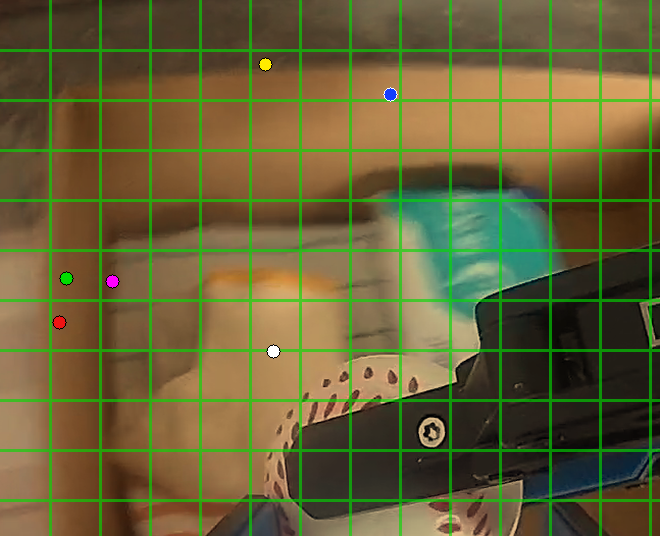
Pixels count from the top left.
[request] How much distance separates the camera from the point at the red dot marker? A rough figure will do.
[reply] 291 millimetres.
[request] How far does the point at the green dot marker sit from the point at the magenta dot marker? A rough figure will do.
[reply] 69 millimetres.
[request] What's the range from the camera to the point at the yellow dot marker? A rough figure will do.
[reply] 1099 millimetres.
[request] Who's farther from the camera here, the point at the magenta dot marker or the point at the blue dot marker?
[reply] The point at the magenta dot marker.
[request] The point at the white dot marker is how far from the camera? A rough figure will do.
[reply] 342 millimetres.
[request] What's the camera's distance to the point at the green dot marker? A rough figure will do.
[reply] 307 millimetres.
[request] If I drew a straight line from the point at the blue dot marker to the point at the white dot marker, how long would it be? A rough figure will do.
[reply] 124 millimetres.
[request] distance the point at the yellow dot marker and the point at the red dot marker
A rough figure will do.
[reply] 869 millimetres.
